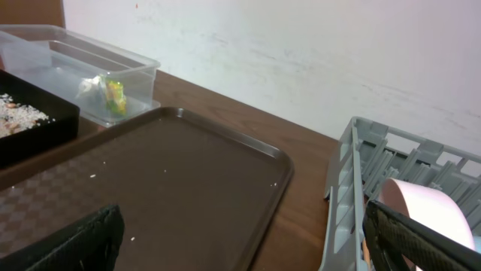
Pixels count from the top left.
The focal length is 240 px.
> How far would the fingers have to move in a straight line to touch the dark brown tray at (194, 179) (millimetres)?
I estimate 278 mm.
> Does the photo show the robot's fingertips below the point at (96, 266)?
No.
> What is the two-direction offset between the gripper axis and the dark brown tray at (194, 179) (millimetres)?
Move 67 mm to the left and 141 mm down.
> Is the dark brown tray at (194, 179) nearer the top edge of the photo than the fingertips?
Yes.
